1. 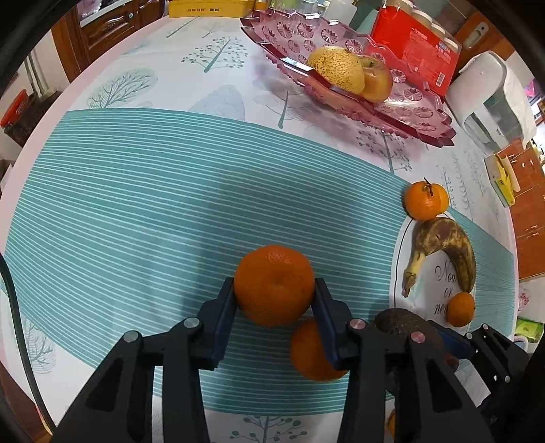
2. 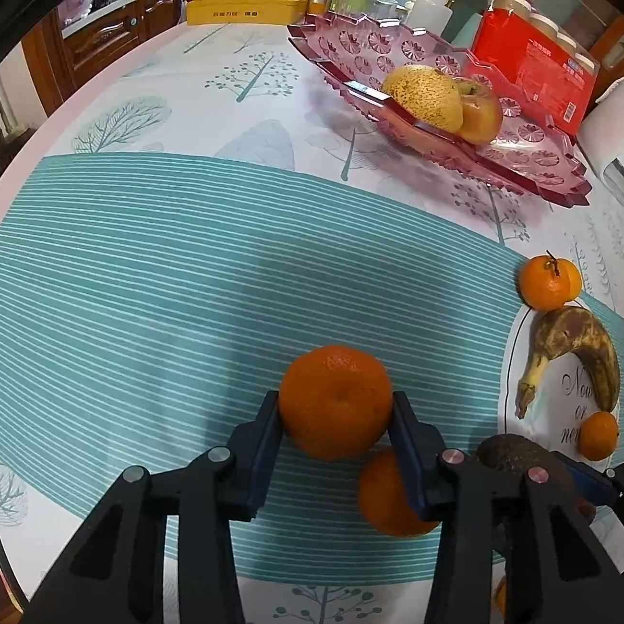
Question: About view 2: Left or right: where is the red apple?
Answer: right

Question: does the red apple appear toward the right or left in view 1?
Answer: right

